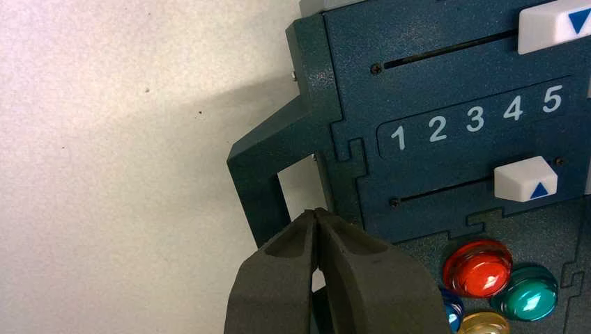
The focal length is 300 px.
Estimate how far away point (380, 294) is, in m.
0.07
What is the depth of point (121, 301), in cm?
24.8
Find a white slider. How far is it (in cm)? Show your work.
Position in the image: (526, 179)
Endpoints: (519, 160), (530, 201)
Apparent span = sqrt((530 - 519)^2 + (201 - 160)^2) = 42 px
Physical span ≈ 1.6 cm
Depth = focal length * physical span / apparent span = 300 * 1.6 / 42 = 11.4 cm
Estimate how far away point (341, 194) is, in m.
0.13
